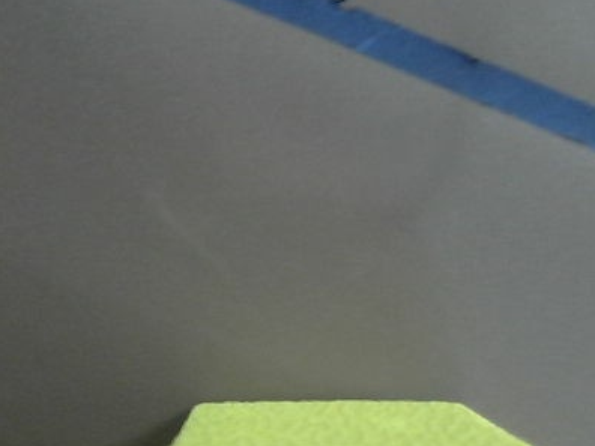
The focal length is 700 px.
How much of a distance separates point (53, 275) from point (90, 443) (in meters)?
0.04

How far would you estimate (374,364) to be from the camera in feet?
0.56

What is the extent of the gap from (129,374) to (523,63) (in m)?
0.13

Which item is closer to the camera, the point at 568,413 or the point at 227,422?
the point at 227,422

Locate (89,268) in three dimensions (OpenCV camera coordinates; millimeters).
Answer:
(-51, 11, 170)

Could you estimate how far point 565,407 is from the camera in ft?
0.57

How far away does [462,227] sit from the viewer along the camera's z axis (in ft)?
0.58

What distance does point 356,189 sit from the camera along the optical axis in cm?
17.6

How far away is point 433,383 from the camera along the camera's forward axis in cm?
17.3

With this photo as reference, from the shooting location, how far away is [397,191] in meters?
0.18

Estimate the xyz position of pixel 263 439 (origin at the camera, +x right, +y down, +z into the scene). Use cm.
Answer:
(-0.6, 4.1, 12.9)

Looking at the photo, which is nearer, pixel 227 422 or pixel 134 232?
pixel 227 422

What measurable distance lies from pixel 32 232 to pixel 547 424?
137mm

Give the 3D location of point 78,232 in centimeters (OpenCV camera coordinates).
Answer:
(-5.4, 0.2, 17.1)

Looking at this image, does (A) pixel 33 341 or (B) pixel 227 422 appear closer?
(B) pixel 227 422

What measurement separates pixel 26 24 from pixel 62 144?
1.23 inches

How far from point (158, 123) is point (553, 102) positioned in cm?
10.0

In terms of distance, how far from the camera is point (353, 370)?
6.76 inches

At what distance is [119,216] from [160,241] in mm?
12

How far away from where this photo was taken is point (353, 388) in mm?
171

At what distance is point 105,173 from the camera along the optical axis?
0.17 metres
